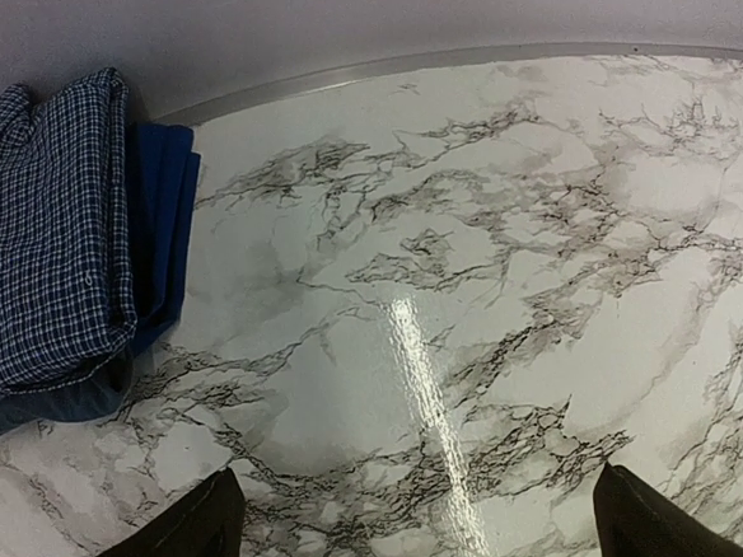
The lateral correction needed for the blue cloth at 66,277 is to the left.
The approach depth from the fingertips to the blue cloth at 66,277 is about 3 inches.
